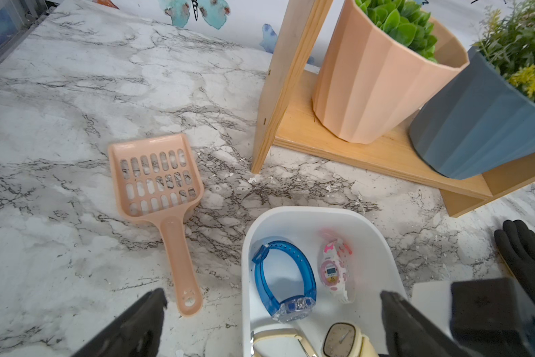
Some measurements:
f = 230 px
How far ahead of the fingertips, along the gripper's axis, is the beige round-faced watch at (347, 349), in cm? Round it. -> 3cm
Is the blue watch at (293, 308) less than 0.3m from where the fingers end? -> yes
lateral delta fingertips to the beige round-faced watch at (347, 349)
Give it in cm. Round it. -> right by 5cm
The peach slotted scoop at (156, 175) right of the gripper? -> no
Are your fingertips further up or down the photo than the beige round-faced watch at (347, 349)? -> up
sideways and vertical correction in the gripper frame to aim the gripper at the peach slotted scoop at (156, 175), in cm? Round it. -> left by 14cm, then down by 4cm
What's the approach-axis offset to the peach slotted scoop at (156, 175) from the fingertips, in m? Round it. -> 0.19m
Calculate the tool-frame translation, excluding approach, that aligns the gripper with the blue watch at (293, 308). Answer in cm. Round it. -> right by 2cm, then down by 12cm
